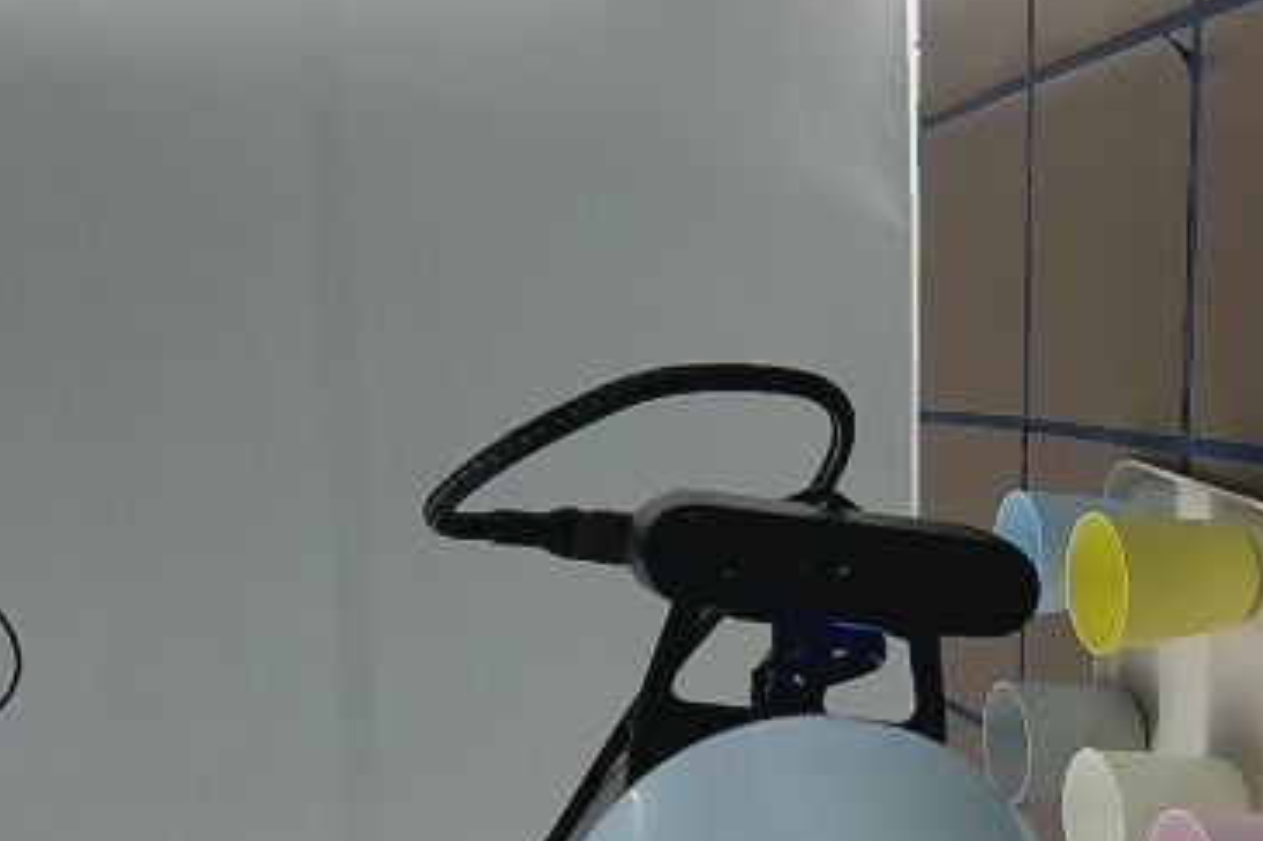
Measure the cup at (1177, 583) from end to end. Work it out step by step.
Real size ≈ 10.3 cm
Edges: (1067, 583), (1261, 583)
Apparent size = 1261 - 1067 = 194 px
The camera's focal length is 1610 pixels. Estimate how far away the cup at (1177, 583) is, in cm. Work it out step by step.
Depth = focal length × real size / apparent size = 1610 × 10.3 / 194 = 85.5 cm
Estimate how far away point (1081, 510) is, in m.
0.963
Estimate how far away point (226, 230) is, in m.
1.491
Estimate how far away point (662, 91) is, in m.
1.539
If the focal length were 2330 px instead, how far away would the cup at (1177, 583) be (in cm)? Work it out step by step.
Depth = focal length × real size / apparent size = 2330 × 10.3 / 194 = 123.7 cm
